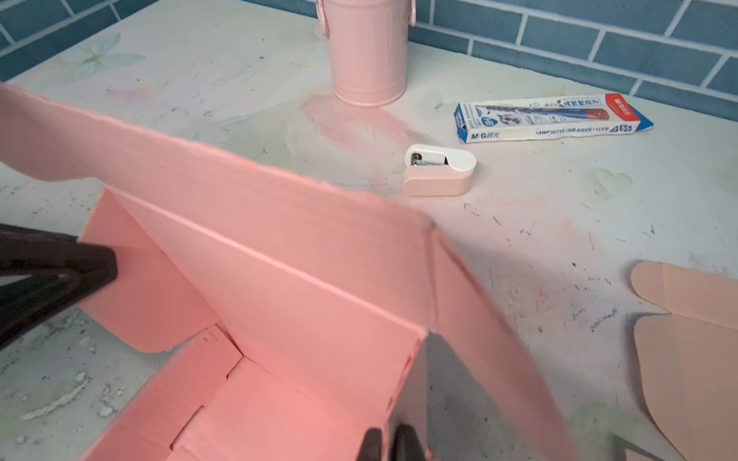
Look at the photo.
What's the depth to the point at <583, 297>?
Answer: Looks like 25.2 centimeters.
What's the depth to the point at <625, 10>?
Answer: Looks like 38.4 centimeters.
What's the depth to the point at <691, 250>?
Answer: Looks like 27.2 centimeters.
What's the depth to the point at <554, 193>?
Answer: Looks like 31.6 centimeters.
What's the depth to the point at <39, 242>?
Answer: Looks like 12.5 centimeters.
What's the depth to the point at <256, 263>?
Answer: Looks like 11.3 centimeters.
